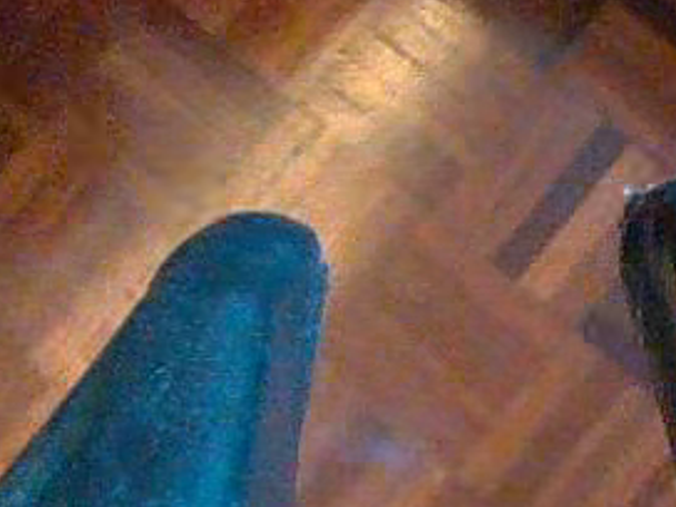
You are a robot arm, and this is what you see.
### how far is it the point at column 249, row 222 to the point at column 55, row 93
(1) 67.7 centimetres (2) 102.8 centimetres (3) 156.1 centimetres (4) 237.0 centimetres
(1)

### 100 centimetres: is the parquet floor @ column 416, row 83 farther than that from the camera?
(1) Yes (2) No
(2)

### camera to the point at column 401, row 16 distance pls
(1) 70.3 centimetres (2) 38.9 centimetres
(1)

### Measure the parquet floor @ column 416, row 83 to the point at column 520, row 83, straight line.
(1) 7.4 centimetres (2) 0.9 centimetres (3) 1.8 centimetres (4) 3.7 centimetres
(1)

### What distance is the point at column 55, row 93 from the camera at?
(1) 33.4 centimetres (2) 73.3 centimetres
(2)

